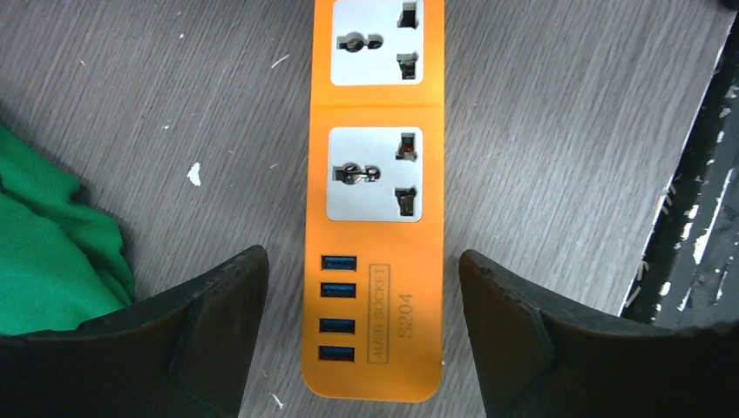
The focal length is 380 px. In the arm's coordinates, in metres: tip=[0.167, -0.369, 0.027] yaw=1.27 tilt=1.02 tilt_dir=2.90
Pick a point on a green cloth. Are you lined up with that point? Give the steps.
Green cloth: pixel (65, 272)
Going straight down, the gripper lands at: (363, 256)
Error right in the image ≈ -0.107 m
Error up in the image ≈ -0.006 m
Image right, in the arm's axes = (cos(yaw), sin(yaw)) = (cos(1.27), sin(1.27)) = (0.296, 0.955)
Image up, in the arm's axes = (-sin(yaw), cos(yaw)) = (-0.955, 0.296)
Move = error right * image right + error up * image up = -0.107 * (0.296, 0.955) + (-0.006) * (-0.955, 0.296) = (-0.026, -0.104) m
New position = tip + move = (0.167, -0.369) + (-0.026, -0.104) = (0.141, -0.473) m
Length of the move = sqrt((-0.026)^2 + (-0.104)^2) = 0.107 m
Lined up (within 0.02 m)? 0.107 >= 0.02, so no
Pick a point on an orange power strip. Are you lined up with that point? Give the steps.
Orange power strip: pixel (376, 145)
Going straight down, the gripper lands at: (363, 256)
Error right in the image ≈ 0.007 m
Error up in the image ≈ 0.039 m
Image right, in the arm's axes = (cos(yaw), sin(yaw)) = (cos(1.27), sin(1.27)) = (0.296, 0.955)
Image up, in the arm's axes = (-sin(yaw), cos(yaw)) = (-0.955, 0.296)
Move = error right * image right + error up * image up = 0.007 * (0.296, 0.955) + 0.039 * (-0.955, 0.296) = (-0.035, 0.018) m
New position = tip + move = (0.167, -0.369) + (-0.035, 0.018) = (0.132, -0.351) m
Length of the move = sqrt((-0.035)^2 + 0.018^2) = 0.039 m
Lined up (within 0.02 m)? 0.039 >= 0.02, so no
